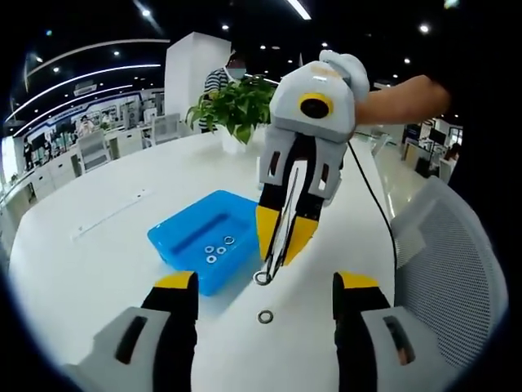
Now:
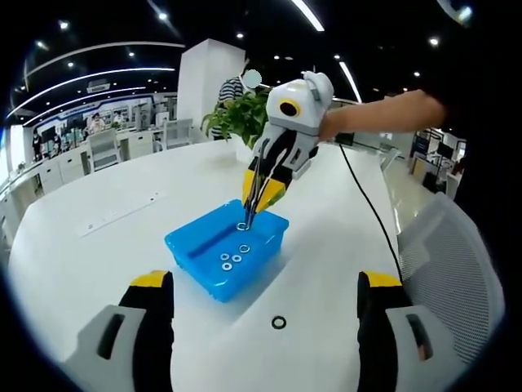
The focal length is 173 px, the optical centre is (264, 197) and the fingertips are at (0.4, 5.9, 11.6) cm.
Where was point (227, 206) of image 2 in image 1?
[211, 197]
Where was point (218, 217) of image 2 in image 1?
[203, 209]
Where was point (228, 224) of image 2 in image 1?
[213, 215]
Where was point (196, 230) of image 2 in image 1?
[180, 224]
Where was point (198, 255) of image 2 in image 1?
[182, 249]
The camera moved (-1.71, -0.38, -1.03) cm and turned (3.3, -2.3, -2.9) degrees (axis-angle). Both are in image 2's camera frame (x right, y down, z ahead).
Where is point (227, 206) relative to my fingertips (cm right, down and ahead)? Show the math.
Match in image 1: (211, 197)
Lens distortion: too large to triangulate
Depth ≈ 31.8 cm
Right of the camera ≈ -7.1 cm
Down from the camera ≈ 1.7 cm
Offset = (right, down, depth) − fingertips = (-7.1, 1.7, 31.8) − (0.4, 5.9, 11.6) = (-7.5, -4.2, 20.2) cm
Between the fingers? no
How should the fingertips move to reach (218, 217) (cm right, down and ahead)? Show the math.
Match in image 1: (203, 209)
Lens distortion: small
With the camera's turn undone = (203, 209) rotated by (-3.3, 2.3, 2.9) degrees = (210, 216)
Parallax in x = 210 − 218 = -8 px, too small to triangulate
Depth ≈ 30.5 cm
Right of the camera ≈ -8.3 cm
Down from the camera ≈ 3.7 cm
Offset = (right, down, depth) − fingertips = (-8.3, 3.7, 30.5) − (0.4, 5.9, 11.6) = (-8.7, -2.2, 18.9) cm
Between the fingers? no
